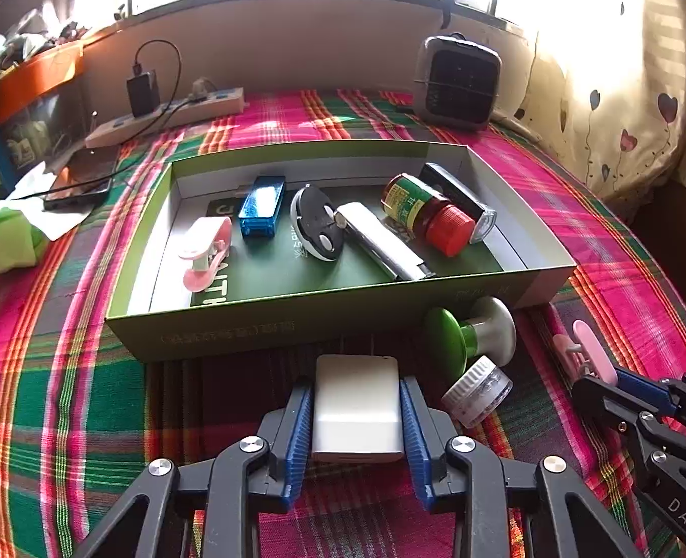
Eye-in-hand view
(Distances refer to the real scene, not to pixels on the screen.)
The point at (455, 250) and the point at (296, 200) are 9.7 centimetres apart.
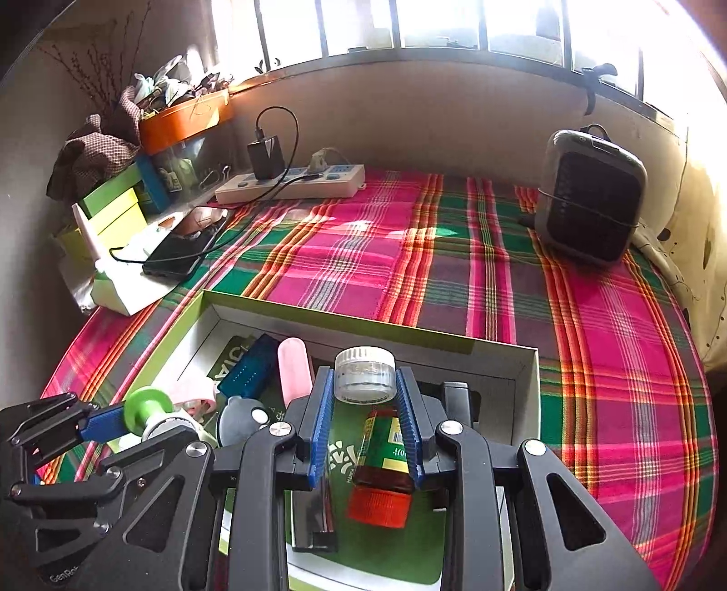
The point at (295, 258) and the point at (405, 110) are 32.5 centimetres apart.
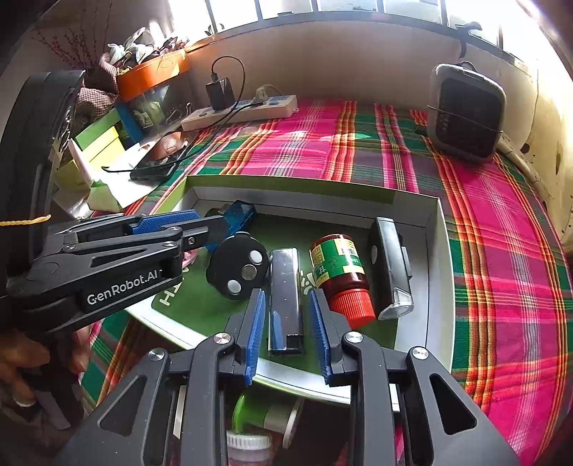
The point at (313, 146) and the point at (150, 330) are 28.0 centimetres apart.
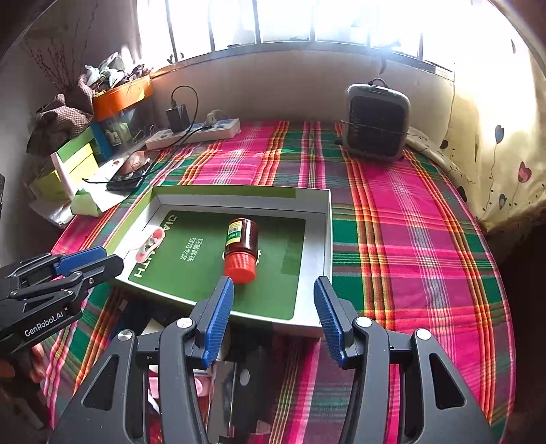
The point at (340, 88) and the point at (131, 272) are 56.4 centimetres apart.
